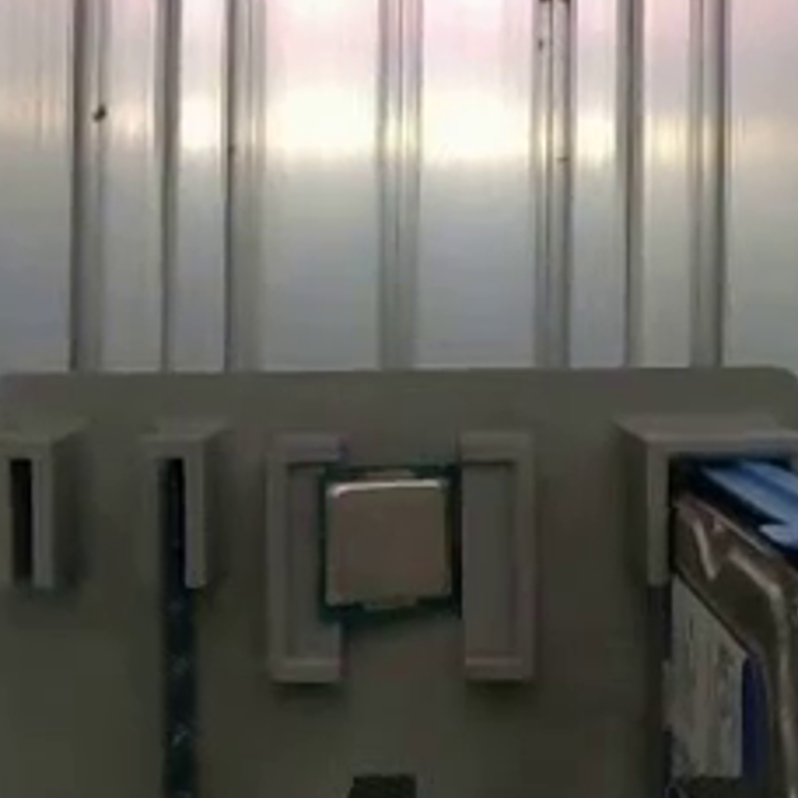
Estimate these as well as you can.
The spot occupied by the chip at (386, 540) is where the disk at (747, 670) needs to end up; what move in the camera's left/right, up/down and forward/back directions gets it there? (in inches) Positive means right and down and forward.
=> [-2.7, -0.2, +3.9]
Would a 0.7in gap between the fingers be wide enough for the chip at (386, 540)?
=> No
